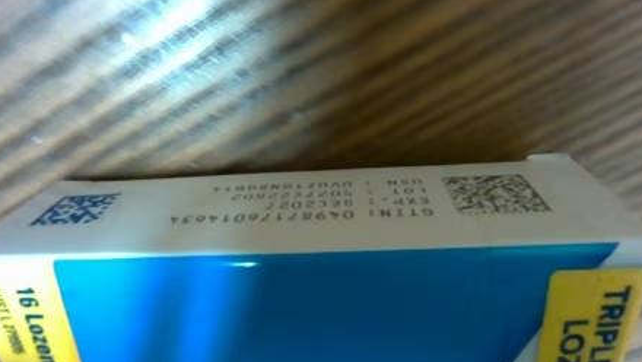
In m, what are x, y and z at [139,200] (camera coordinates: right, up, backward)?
(-0.026, -0.003, -0.068)

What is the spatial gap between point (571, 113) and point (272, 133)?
47 millimetres

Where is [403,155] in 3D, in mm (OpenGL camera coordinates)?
(13, 4, -78)

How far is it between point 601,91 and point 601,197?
21mm

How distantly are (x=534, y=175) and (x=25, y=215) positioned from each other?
72mm

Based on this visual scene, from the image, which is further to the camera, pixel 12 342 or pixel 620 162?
pixel 620 162

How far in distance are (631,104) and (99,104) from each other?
82 millimetres

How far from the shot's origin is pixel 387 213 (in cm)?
6.0

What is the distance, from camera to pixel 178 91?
0.073 metres

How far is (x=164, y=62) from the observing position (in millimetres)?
71

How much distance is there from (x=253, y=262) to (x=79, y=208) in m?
0.030

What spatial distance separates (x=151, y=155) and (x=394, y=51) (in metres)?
0.042

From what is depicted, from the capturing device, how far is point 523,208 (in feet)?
0.194

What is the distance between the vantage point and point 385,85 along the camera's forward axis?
73 millimetres

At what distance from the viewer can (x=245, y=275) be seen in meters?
0.053

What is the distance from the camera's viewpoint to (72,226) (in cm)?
6.1

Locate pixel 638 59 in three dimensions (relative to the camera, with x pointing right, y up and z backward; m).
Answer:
(0.047, 0.018, -0.072)

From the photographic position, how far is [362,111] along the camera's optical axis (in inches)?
2.94

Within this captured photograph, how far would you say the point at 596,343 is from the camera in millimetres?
56

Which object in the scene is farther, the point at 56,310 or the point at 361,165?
the point at 361,165

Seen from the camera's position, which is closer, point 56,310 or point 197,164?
point 56,310
